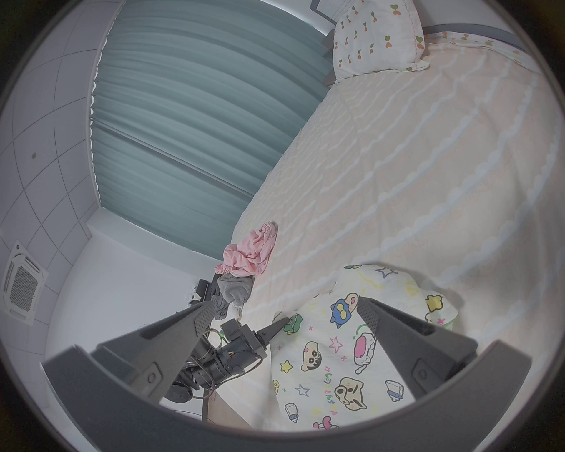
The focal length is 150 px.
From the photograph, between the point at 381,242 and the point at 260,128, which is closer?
the point at 381,242

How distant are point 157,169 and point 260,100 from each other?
138.8 cm

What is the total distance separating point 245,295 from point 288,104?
1422 millimetres

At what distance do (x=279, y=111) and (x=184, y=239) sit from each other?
233.5 centimetres

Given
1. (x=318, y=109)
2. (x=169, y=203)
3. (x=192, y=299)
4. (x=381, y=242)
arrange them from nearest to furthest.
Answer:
(x=381, y=242) < (x=318, y=109) < (x=169, y=203) < (x=192, y=299)

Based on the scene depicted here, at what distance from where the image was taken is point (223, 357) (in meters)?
0.201

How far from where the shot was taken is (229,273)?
0.658m

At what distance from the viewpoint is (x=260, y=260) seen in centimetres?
56.1

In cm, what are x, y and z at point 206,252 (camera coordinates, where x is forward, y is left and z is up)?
(254.5, 135.5, -46.6)

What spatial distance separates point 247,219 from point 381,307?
1.212 meters

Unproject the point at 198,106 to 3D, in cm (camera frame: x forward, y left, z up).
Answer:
(103.7, 74.8, 107.3)

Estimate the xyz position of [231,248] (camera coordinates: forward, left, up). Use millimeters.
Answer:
(650, 224, -96)

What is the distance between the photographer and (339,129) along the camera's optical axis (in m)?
0.458

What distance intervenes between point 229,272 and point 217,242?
6.090 ft

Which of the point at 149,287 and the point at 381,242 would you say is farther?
the point at 149,287

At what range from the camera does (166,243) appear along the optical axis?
227.2 cm

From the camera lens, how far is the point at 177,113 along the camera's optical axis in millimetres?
1048

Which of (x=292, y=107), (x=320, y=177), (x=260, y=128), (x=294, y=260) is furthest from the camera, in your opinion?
(x=260, y=128)

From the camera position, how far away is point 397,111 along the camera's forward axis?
248 millimetres

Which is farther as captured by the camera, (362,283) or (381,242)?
(381,242)

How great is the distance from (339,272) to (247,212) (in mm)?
1209

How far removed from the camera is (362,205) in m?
0.269

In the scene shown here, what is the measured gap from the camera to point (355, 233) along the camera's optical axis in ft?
0.858
